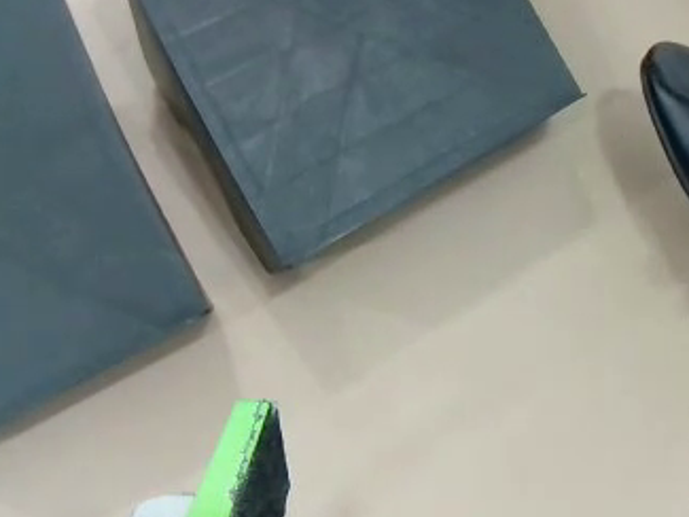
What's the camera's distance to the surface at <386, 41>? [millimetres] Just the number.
432
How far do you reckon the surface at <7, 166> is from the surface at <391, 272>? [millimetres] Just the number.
239
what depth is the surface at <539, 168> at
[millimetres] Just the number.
502
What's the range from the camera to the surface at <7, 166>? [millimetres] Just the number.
391
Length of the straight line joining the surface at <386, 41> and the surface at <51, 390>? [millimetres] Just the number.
272
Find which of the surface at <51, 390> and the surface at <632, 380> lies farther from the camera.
surface at <632, 380>
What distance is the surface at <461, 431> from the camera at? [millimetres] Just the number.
456
